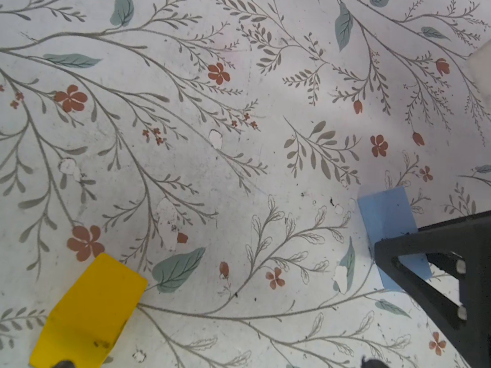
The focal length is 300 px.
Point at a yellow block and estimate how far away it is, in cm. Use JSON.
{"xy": [89, 316], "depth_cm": 13.1}
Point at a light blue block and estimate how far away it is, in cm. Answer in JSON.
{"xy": [385, 207], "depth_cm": 19.7}
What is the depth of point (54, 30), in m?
0.172
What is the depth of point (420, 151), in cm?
23.3
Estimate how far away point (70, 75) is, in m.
0.171
